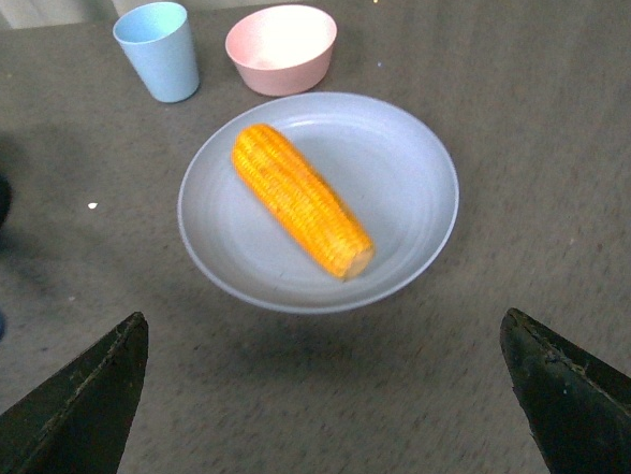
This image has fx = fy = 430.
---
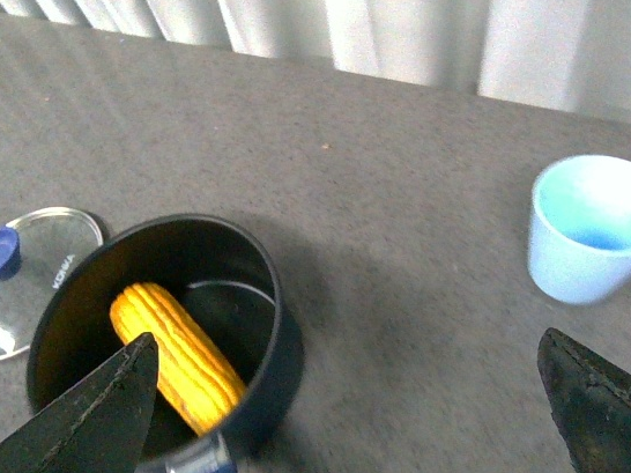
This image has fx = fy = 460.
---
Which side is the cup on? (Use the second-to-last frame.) left
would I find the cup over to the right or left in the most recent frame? right
